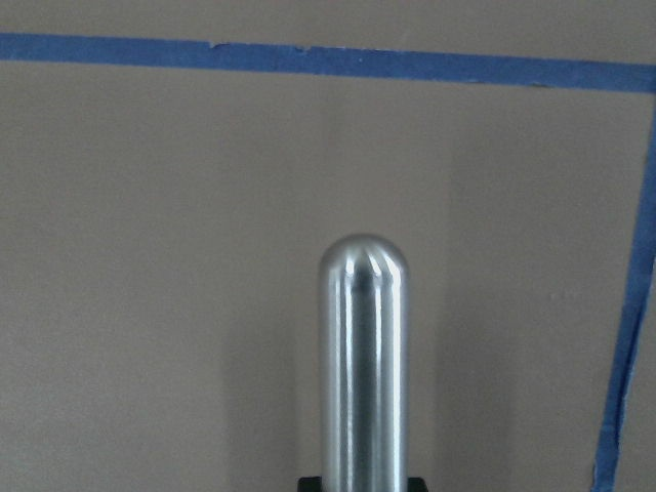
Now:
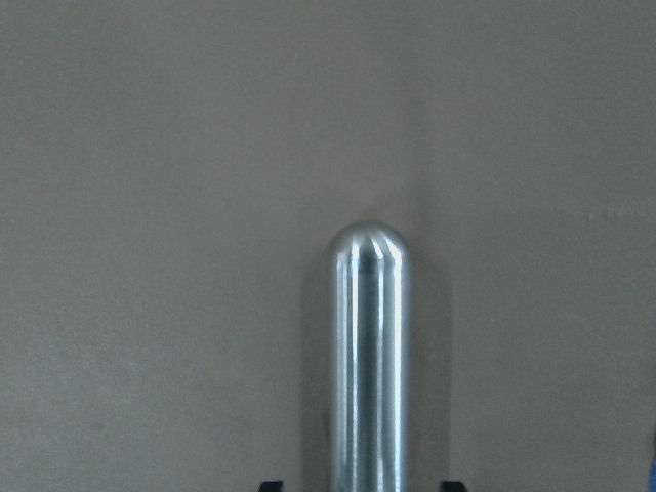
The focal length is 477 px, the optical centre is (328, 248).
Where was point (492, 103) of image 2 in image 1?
[480, 203]
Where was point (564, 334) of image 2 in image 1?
[527, 385]
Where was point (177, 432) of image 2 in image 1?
[206, 451]
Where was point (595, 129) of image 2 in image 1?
[558, 229]
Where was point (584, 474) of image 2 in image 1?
out of view
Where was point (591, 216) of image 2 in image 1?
[553, 295]
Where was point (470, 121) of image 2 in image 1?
[463, 216]
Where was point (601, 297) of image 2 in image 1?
[557, 358]
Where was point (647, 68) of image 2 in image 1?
[600, 185]
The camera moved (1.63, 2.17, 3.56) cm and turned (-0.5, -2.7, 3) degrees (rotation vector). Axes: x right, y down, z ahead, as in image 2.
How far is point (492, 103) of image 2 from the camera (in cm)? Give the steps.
In image 1: (480, 203)
Lens distortion: small
Without the rotation = (480, 203) rotated by (0.5, 2.7, -3) degrees = (503, 189)
Parallax in y = 189 - 103 = 86 px
Pixels from centre = 189 - 248 = -59 px
Depth = (focal length * move down - pixels from centre * move ahead) / parallax = (477 * 2.17 - (-59) * 3.56) / 86 = (1035.09 - (-210.04)) / 86 = 1245.13 / 86 = 14.5 cm
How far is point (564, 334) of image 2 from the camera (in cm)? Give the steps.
In image 1: (527, 385)
Lens distortion: small
Without the rotation = (527, 385) rotated by (0.5, 2.7, -3) degrees = (560, 372)
Parallax in y = 372 - 334 = 38 px
Pixels from centre = 372 - 248 = 124 px
Depth = (focal length * move down - pixels from centre * move ahead) / parallax = (477 * 2.17 - 124 * 3.56) / 38 = (1035.09 - 441.44) / 38 = 593.65 / 38 = 15.6 cm
